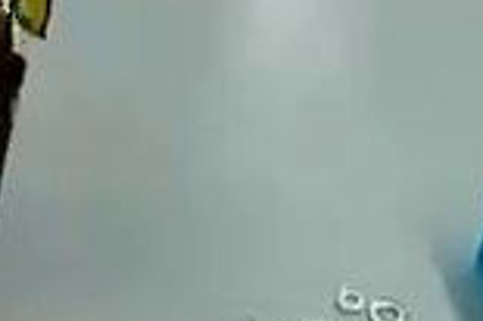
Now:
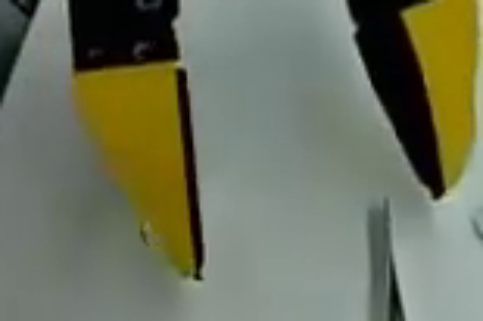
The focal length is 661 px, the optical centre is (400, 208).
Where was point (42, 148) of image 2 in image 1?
[28, 272]
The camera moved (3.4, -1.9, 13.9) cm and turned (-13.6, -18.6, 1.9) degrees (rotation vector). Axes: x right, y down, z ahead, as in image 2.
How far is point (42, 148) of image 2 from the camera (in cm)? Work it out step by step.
In image 1: (28, 272)
Lens distortion: too large to triangulate
Estimated depth ≈ 19.0 cm
